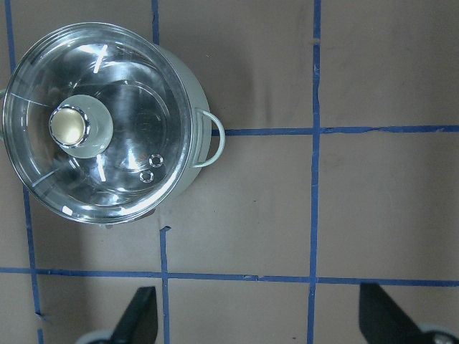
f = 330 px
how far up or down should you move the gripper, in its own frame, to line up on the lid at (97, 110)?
101 millimetres up
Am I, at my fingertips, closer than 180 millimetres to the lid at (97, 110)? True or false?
False
